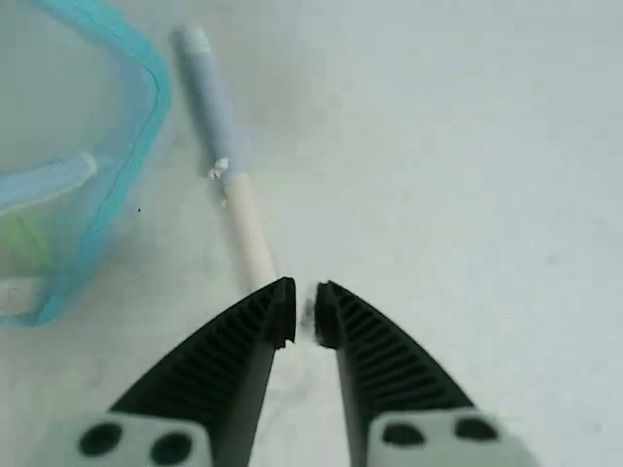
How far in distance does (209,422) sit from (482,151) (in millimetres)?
202

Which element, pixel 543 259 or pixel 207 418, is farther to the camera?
pixel 543 259

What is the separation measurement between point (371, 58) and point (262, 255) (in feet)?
0.382

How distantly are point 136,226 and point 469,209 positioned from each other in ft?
0.556

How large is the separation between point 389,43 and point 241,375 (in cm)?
19.4

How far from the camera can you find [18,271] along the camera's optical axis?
20.4 cm

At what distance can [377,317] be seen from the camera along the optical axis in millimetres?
117

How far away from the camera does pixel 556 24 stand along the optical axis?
24.2cm

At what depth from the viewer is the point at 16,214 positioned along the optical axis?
205 millimetres

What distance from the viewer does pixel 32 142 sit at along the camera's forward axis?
20.9 cm

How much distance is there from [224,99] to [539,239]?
181 mm

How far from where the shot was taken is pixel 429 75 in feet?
0.763

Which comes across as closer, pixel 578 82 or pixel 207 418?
pixel 207 418

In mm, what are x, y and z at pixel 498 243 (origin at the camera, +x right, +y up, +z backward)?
(94, -5, -235)

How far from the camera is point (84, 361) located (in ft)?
0.680

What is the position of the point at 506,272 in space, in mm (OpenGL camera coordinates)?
(99, -21, -236)

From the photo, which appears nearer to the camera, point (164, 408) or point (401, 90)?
point (164, 408)

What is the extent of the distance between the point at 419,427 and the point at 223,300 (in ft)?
0.507

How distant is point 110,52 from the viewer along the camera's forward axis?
0.698 ft

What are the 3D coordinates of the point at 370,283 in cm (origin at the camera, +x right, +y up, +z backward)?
(2.5, -2.6, -22.6)

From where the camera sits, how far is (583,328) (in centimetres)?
24.1
